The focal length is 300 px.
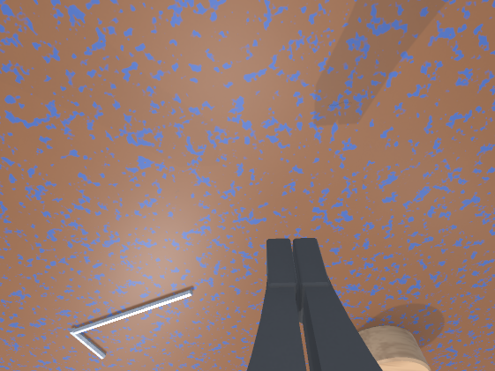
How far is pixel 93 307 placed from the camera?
16.9cm

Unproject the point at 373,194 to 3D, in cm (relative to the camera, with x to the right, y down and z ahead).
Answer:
(5.7, 0.4, 13.4)

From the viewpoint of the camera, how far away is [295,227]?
0.468 feet

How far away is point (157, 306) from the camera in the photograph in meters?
0.165

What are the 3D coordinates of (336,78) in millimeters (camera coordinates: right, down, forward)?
(33, -39, 109)

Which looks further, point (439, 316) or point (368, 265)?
point (439, 316)

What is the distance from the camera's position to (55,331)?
0.588ft

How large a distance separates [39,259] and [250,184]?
11.2 centimetres

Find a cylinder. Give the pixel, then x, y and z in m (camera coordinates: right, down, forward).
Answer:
(398, 358), at (0.082, 0.094, 0.160)

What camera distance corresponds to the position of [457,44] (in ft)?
0.340

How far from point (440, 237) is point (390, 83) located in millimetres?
84

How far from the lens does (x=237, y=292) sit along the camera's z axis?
0.164 metres

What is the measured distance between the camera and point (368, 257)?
0.152m

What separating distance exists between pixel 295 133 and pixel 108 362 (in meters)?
0.188

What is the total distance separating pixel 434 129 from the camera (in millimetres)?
119

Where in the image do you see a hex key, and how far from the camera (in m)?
(121,316), 0.169 m

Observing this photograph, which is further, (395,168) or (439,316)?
(439,316)

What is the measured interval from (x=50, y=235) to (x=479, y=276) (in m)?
0.221

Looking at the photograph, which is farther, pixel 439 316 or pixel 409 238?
pixel 439 316
